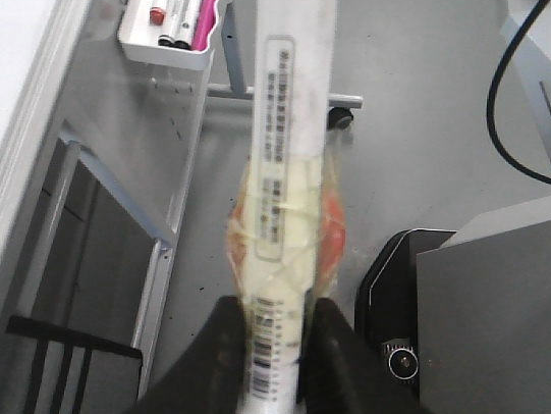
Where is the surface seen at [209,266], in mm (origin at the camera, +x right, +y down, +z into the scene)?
(-142, 128, 1081)

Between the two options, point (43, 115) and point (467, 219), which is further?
point (467, 219)

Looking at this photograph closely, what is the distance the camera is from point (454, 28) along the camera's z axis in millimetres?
1313

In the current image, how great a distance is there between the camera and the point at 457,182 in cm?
116.1

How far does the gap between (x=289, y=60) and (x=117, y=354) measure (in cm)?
48.5

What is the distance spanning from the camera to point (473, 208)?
1.139 meters

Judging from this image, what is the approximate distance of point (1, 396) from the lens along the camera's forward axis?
32.9 centimetres

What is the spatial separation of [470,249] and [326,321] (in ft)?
2.108

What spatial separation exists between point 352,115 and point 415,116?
15.1cm

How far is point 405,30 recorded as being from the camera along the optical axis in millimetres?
1312

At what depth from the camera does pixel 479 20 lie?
132.1 cm

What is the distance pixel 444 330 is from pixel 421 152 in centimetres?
52.8

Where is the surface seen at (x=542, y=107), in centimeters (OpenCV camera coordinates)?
(22.5, -8.4, 42.4)

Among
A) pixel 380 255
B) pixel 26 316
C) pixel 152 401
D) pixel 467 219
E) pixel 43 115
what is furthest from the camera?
pixel 467 219

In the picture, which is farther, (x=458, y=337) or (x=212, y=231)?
(x=212, y=231)

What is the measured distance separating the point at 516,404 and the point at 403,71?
0.898 metres

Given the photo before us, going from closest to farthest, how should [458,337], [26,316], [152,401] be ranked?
1. [152,401]
2. [26,316]
3. [458,337]

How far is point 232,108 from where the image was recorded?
1.226 m

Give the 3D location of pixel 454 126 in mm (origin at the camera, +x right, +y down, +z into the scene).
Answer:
(432, -193, 1210)

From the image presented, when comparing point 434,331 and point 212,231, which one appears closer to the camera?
point 434,331

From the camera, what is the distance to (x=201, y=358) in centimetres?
8.6

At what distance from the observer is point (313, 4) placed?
0.087m

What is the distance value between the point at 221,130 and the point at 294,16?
1.136 meters
